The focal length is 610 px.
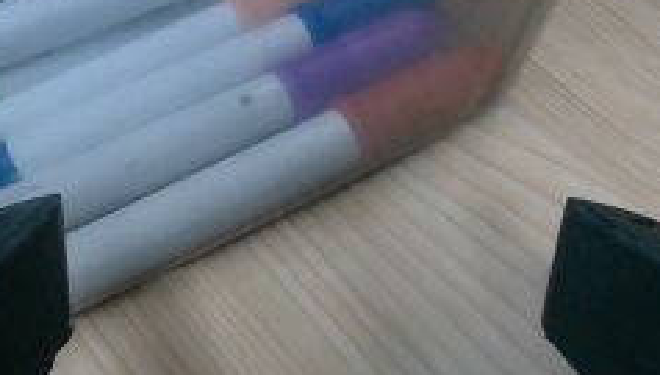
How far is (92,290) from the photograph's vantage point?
0.128 metres

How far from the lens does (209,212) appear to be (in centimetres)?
13.5

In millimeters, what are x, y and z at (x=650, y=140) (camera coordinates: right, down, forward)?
(80, -12, 165)

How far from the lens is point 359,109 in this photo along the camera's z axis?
0.491ft

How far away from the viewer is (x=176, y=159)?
0.450 ft

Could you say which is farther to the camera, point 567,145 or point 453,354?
point 567,145

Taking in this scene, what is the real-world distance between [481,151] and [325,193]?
0.042 m

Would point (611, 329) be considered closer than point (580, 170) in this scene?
Yes

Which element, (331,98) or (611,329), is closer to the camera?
(611,329)

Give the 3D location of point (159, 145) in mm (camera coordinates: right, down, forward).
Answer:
(-40, -10, 136)

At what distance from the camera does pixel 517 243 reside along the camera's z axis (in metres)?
0.146

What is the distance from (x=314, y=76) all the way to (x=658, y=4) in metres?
0.117

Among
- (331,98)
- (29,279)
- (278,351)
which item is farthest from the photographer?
(331,98)

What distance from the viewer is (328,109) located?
0.148 m

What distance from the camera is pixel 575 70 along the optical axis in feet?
0.592

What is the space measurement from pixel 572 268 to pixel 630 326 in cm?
1.2

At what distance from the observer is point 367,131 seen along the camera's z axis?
15.0 centimetres

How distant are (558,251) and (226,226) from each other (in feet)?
0.237

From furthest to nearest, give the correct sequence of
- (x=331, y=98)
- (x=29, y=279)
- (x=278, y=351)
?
(x=331, y=98) → (x=278, y=351) → (x=29, y=279)

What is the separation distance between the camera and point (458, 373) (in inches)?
5.01

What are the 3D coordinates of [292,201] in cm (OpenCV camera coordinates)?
(-0.9, 0.3, 14.7)

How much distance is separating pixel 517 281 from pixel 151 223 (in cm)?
8.2
